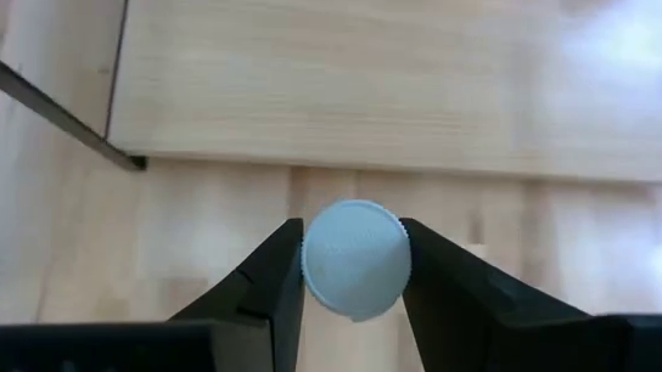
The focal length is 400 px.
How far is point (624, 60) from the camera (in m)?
0.262
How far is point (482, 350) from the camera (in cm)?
6.4
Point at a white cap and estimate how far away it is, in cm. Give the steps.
Location: (355, 255)
Endpoints: (330, 309), (381, 207)
Apparent size = √((381 - 330)² + (309 - 207)²) = 114 px
Real size ≈ 2.6 cm
Distance = focal length × real size / apparent size = 400 × 2.6 / 114 = 9.1 cm
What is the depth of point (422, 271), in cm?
8.7
